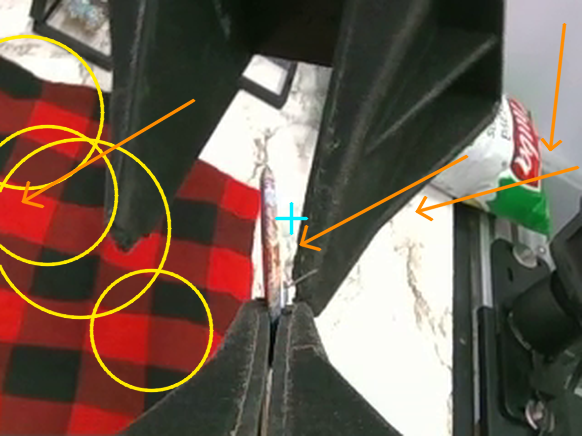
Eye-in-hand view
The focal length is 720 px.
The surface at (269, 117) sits 65.6 centimetres from the camera.
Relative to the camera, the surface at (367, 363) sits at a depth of 54.1 centimetres.
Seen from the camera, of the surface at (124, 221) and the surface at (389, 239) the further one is the surface at (389, 239).
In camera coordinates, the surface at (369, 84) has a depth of 14.4 centimetres.
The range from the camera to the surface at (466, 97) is 18.6 centimetres.
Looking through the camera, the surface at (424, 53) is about 16.9 centimetres away.
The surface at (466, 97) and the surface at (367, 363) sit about 38.3 centimetres from each other.
